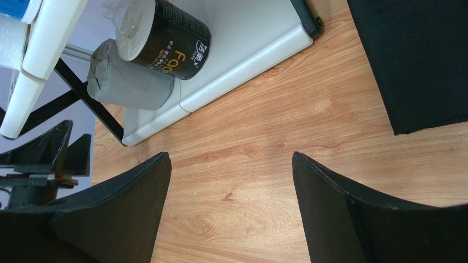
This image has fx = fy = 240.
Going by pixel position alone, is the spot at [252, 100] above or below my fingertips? above
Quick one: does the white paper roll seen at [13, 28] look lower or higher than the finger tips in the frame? higher
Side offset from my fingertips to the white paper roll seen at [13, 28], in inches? left by 9.8 in
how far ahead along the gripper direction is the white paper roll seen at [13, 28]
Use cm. about 17.7 cm
